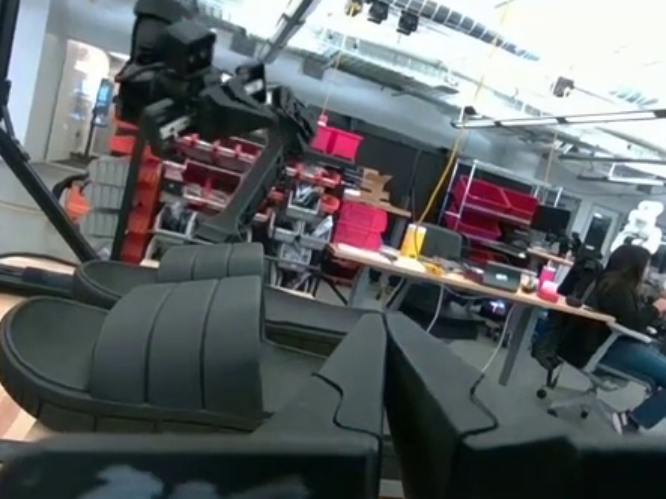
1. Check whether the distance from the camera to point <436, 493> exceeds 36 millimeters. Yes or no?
Yes
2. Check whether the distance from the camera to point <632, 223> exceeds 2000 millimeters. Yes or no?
Yes
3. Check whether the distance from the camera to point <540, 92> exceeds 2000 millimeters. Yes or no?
Yes
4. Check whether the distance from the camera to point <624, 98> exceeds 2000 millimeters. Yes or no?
Yes
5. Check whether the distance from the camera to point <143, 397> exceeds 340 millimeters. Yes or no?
No
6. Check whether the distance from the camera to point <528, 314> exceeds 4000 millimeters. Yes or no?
No
